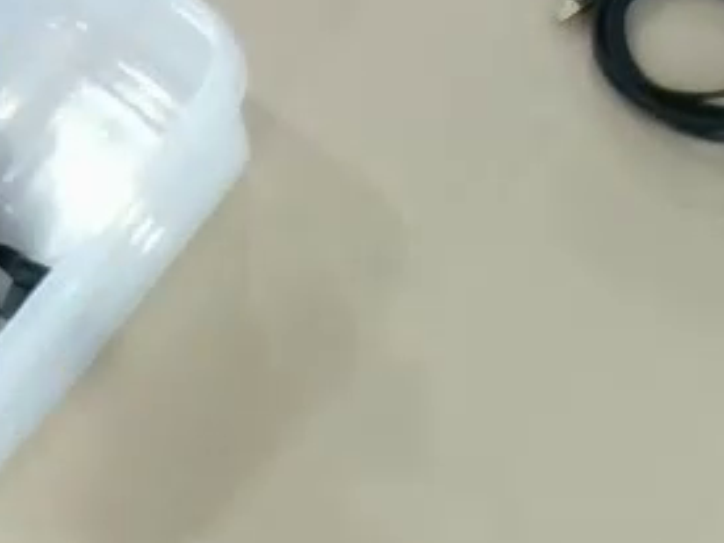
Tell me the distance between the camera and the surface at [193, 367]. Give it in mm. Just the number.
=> 508
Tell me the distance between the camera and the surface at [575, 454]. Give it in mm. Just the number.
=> 466
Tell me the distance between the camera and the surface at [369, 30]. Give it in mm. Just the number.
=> 552
